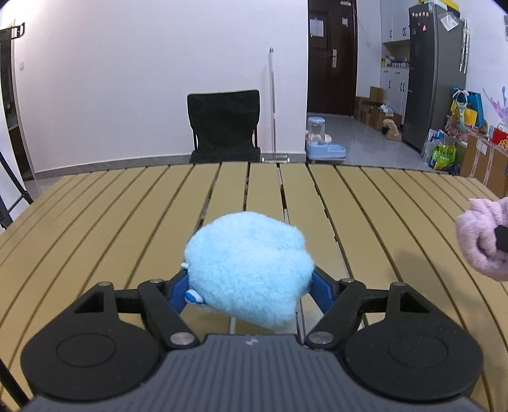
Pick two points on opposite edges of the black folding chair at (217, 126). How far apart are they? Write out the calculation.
Real size ≈ 33.3 cm
Edges: (191, 128), (257, 125)
Size in the image = √((257 − 191)² + (128 − 125)²) = 66 px
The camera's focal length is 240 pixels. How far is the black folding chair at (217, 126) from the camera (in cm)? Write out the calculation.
Depth = focal length × real size / size in the image = 240 × 33.3 / 66 = 121.1 cm
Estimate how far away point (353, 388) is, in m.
0.038
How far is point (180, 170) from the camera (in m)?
0.473
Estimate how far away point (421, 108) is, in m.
1.961
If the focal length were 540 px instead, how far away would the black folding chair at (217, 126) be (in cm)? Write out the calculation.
Depth = focal length × real size / size in the image = 540 × 33.3 / 66 = 272.5 cm
